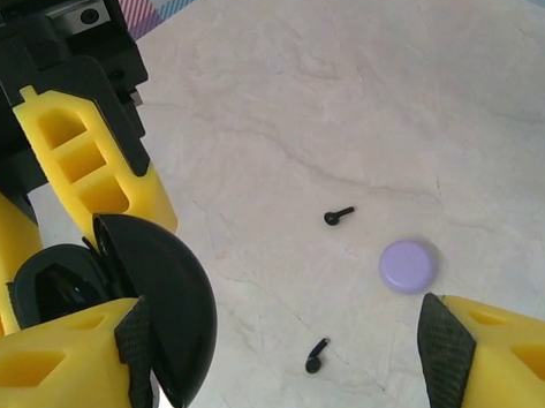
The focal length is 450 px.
[request] What's the approach-axis offset to the black earbud @ [313, 364] from the fingertips? Roughly is fine.
[reply] 0.21 m
[request] What lateral offset do the fingertips have to make up to be aligned with the black earbud @ [313, 364]? Roughly is fine.
[reply] 0.03 m to the right
